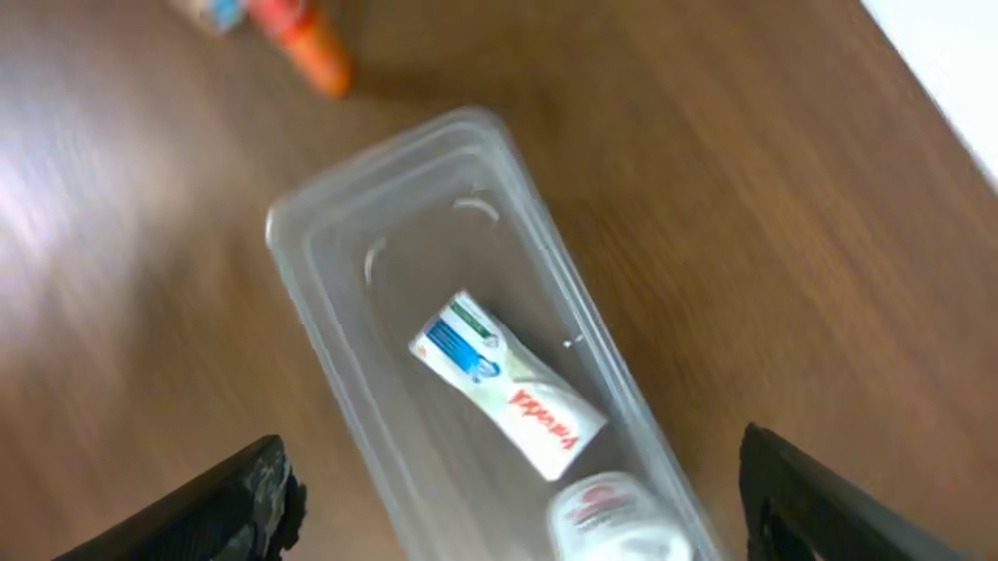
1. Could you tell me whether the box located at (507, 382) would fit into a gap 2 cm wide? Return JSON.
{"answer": false}
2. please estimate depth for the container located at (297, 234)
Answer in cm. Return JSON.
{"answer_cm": 35.1}
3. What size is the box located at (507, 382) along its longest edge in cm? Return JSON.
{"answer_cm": 12.0}
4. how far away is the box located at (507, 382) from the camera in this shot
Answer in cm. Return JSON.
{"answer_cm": 30.3}
